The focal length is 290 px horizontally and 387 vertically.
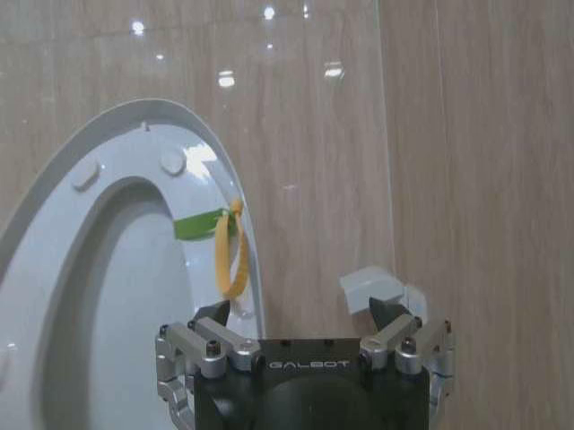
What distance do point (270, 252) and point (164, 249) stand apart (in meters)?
0.316

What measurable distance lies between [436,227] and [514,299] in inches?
6.96

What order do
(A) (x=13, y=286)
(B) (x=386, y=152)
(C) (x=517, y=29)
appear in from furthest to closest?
(B) (x=386, y=152) > (A) (x=13, y=286) > (C) (x=517, y=29)

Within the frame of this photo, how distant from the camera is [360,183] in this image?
2.340ft

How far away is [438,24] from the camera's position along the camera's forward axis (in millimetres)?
494

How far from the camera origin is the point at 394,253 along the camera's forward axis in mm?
709

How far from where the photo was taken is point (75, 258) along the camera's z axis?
1.318 feet

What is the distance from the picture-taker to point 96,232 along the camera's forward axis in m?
0.419

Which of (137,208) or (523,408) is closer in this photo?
(523,408)

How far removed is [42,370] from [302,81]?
2.060ft

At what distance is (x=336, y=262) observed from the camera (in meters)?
0.715

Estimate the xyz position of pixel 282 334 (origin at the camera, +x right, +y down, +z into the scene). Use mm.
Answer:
(-17, 212, 714)

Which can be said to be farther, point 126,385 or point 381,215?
point 381,215

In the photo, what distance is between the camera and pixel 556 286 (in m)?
0.304

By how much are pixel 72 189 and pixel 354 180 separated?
0.558 m

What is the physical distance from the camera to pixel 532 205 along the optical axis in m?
0.327

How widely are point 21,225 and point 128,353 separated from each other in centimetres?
20.1

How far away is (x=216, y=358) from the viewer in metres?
0.126

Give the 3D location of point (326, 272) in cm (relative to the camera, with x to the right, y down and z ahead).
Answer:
(8.8, 9.9, 71.5)

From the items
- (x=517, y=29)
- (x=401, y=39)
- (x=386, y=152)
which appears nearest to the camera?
(x=517, y=29)

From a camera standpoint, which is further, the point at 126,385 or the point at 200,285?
the point at 126,385

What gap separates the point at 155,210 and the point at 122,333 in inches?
5.56

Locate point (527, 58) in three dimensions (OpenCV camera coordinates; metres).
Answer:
(0.269, -0.136, 0.327)
